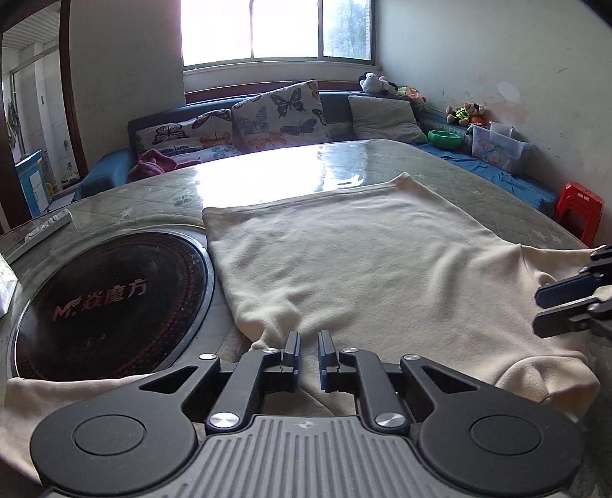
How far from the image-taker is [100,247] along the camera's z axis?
28.4 centimetres

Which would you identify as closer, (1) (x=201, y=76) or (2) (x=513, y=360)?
(2) (x=513, y=360)

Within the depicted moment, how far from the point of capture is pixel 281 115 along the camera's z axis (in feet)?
5.476

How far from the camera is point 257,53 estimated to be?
2.123 meters

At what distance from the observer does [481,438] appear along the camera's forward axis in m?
0.049

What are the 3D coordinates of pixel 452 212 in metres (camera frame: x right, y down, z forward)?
(0.181, -0.071, 0.315)

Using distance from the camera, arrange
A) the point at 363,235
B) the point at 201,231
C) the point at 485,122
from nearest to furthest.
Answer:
the point at 363,235 < the point at 201,231 < the point at 485,122

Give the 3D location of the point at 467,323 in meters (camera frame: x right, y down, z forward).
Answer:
(0.116, 0.039, 0.181)

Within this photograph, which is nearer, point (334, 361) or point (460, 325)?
point (334, 361)

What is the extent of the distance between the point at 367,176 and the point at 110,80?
75.85 inches

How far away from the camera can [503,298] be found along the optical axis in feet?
0.647

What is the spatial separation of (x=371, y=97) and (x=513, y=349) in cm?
225.1

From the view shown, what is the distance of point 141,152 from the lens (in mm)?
1408

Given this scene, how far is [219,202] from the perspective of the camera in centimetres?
35.5

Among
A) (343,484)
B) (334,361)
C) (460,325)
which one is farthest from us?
(460,325)

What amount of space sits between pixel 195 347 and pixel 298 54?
3.051m

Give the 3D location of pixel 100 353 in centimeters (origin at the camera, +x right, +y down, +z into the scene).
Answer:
(-16.1, 6.5, 17.1)

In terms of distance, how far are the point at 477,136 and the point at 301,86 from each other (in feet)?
4.256

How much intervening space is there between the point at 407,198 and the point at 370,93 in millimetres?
2224

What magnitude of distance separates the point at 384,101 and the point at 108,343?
7.692 ft

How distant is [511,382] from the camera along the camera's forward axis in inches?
5.24

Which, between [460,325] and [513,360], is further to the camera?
[460,325]

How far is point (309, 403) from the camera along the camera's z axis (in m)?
0.134
